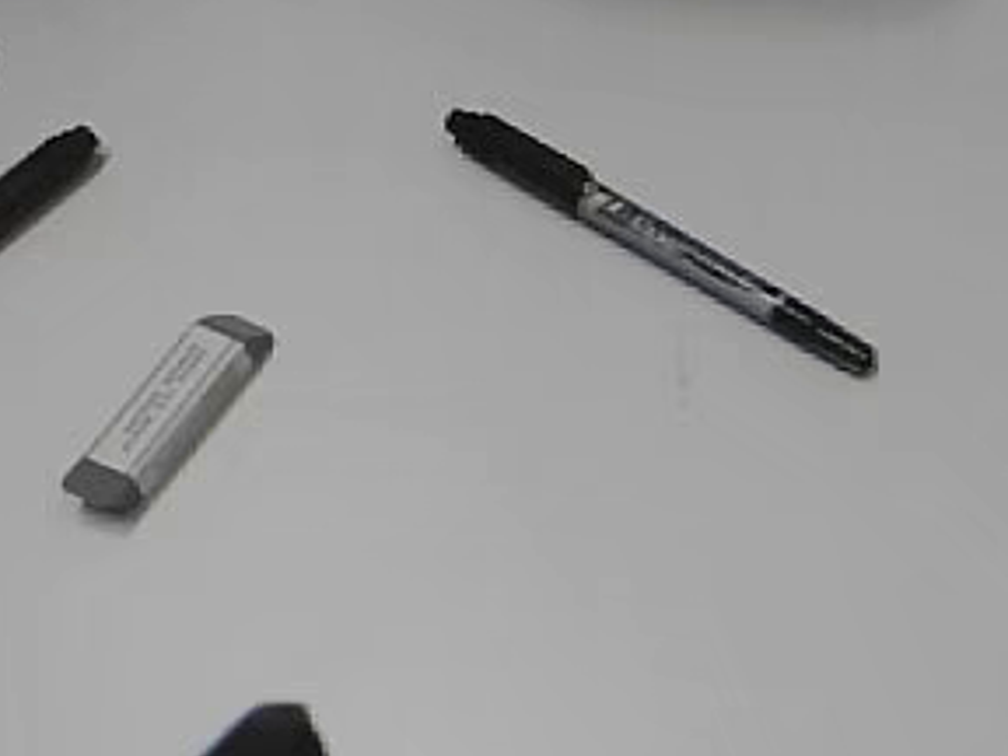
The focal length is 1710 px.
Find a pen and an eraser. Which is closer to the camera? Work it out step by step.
Pen: at (488, 138), depth ≈ 46.4 cm
Eraser: at (215, 355), depth ≈ 42.1 cm
Comparison: 42.1 < 46.4
Answer: eraser
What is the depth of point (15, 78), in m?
0.489
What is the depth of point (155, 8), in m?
0.503
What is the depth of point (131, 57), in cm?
49.3
